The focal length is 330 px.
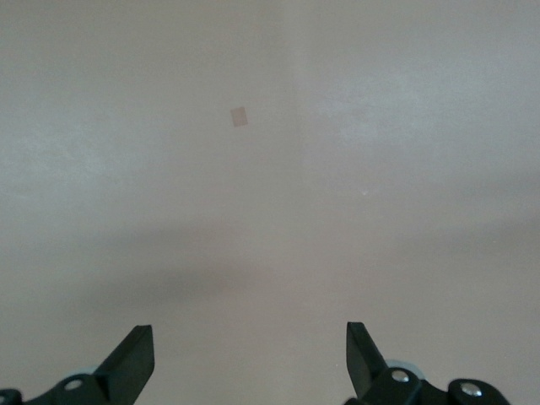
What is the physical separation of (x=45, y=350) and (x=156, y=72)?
20.91 inches

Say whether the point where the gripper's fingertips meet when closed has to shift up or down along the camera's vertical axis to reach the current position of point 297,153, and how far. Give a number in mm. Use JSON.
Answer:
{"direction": "up", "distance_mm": 149}

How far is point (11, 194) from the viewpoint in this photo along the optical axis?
1.801ft

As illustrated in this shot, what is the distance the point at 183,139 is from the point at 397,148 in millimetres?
357

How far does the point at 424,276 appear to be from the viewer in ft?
1.887

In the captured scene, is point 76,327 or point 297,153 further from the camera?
point 76,327

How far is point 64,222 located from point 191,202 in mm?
223

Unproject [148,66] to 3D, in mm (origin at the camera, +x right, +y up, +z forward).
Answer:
(-201, 226, 524)

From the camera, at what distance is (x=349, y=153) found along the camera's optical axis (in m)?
0.546

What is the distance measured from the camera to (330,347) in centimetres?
59.2

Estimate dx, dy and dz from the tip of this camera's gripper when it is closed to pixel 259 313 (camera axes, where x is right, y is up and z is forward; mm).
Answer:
(-13, -129, 418)

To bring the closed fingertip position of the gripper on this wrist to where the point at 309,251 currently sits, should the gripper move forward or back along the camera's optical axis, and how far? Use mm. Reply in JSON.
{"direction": "forward", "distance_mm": 403}

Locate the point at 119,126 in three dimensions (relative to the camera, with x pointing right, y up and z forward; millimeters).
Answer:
(-253, 131, 537)

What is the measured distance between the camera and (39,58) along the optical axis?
52.1cm

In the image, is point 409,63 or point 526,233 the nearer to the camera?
point 409,63

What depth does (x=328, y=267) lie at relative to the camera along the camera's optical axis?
572mm

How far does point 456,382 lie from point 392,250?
0.495 meters

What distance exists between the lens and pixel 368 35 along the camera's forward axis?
0.521 metres

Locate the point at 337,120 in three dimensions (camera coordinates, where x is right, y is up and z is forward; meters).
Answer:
(0.108, 0.142, 0.538)

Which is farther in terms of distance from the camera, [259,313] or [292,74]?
[259,313]

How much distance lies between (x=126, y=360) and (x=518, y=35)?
0.687 metres

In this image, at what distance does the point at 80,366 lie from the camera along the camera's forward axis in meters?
0.592

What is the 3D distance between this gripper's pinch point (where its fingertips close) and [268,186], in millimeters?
399

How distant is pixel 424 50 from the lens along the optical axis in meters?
0.524

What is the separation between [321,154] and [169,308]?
0.378 meters
